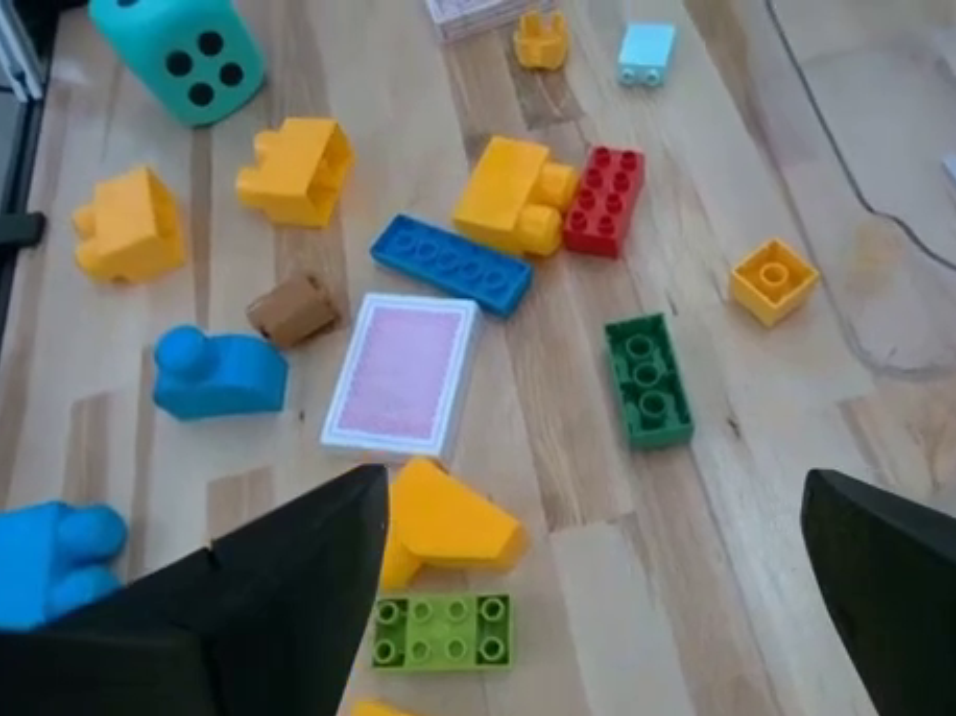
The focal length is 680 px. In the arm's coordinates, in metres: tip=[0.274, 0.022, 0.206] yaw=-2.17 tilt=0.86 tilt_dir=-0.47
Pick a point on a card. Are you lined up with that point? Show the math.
Card: at (399, 374)
Spot straight below the gripper: (629, 649)
Offset right in the image ≈ -0.113 m
Offset up in the image ≈ 0.135 m
Image right, in the arm's axes = (cos(yaw), sin(yaw)) = (cos(-2.17), sin(-2.17)) = (-0.564, -0.826)
Image up, in the arm's axes = (-sin(yaw), cos(yaw)) = (0.826, -0.564)
Move = offset right * image right + offset up * image up = -0.113 * (-0.564, -0.826) + 0.135 * (0.826, -0.564) = (0.175, 0.017) m
Goal = tip + move = (0.274, 0.022) + (0.175, 0.017) = (0.449, 0.039) m
Distance to move = sqrt(0.175^2 + 0.017^2) = 0.176 m
Lined up (within 0.02 m)? 0.176 >= 0.02, so no
